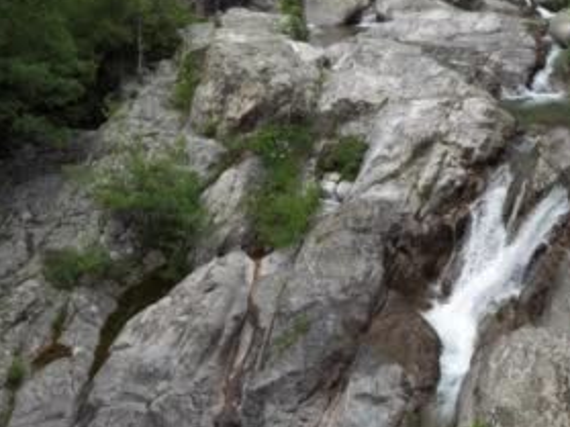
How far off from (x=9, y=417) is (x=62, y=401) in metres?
0.86

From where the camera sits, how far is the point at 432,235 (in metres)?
13.0

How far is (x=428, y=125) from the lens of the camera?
14666 mm

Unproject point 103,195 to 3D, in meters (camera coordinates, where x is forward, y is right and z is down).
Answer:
(14.42, -3.82, -0.39)

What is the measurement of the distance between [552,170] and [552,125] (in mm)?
2768

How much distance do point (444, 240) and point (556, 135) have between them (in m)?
3.96

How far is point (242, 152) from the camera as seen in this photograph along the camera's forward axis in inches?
627

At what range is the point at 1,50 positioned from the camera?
51.2 ft

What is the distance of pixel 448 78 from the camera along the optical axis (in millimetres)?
16802

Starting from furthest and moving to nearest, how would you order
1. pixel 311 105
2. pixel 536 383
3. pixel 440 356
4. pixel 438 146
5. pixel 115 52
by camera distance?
pixel 115 52 → pixel 311 105 → pixel 438 146 → pixel 440 356 → pixel 536 383

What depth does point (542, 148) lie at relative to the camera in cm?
1397

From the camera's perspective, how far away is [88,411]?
11619mm

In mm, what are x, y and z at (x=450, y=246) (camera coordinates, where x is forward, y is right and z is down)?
(13077, 3350, 656)

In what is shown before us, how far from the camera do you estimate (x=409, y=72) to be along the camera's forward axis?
685 inches

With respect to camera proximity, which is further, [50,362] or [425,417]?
[50,362]

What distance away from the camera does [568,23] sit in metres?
20.7

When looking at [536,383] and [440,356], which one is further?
[440,356]

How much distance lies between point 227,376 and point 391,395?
306 centimetres

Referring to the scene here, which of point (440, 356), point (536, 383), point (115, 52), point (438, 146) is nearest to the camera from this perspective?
point (536, 383)

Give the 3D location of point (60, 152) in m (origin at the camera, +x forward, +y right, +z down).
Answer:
(17.33, -5.65, -1.56)

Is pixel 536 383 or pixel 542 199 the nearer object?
pixel 536 383

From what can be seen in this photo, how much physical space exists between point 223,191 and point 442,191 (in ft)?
16.1

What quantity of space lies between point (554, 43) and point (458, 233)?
36.2 feet
